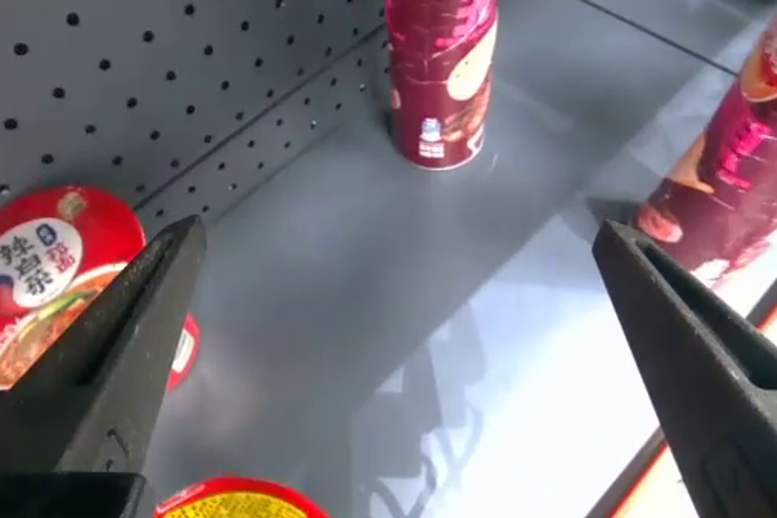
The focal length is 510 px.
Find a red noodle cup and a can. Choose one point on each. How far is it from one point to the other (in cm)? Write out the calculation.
Red noodle cup: at (28, 270), depth ≈ 23.1 cm
Can: at (440, 11), depth ≈ 24.6 cm
Difference across the image ≈ 22.6 cm
Depth difference = 24.6 − 23.1 = 1.5 cm
Total distance = √(difference across the image² + depth difference²) = √(22.6² + 1.5²) = 22.6 cm
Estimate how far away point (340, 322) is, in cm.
31.3
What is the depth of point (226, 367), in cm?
30.8
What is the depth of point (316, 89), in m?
0.344
